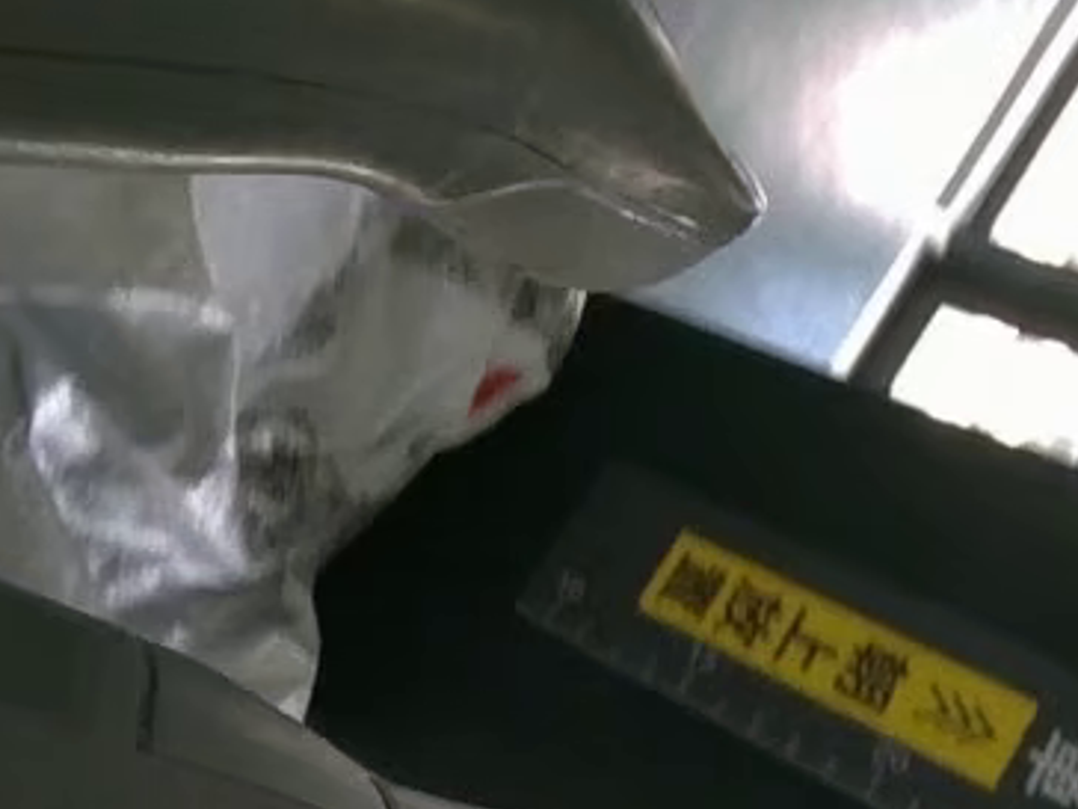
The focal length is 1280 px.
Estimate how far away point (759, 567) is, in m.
0.30
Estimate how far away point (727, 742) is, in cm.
28.6
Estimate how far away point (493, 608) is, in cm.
31.4
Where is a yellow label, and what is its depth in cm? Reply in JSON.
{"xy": [901, 688], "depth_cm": 28.1}
